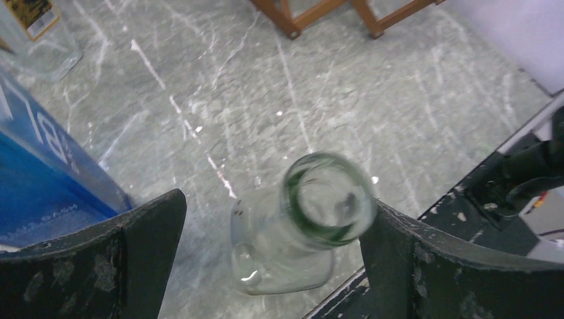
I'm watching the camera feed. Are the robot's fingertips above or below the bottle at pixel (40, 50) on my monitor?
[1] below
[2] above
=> [1]
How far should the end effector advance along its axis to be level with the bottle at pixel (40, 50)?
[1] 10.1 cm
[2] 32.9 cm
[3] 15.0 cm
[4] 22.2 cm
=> [4]
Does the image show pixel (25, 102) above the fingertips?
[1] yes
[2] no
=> [1]
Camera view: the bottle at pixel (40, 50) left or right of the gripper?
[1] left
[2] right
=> [1]
